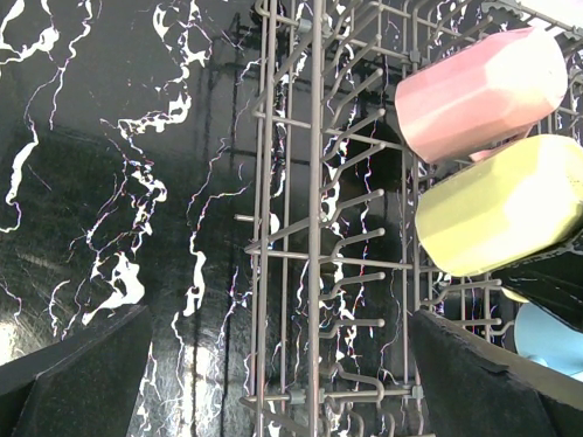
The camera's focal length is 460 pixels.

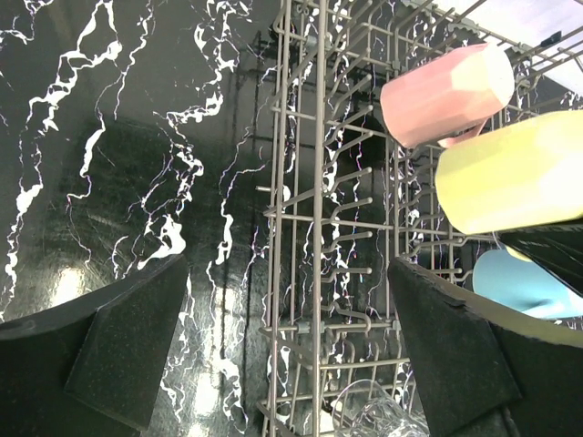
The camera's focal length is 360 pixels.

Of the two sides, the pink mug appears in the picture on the right.
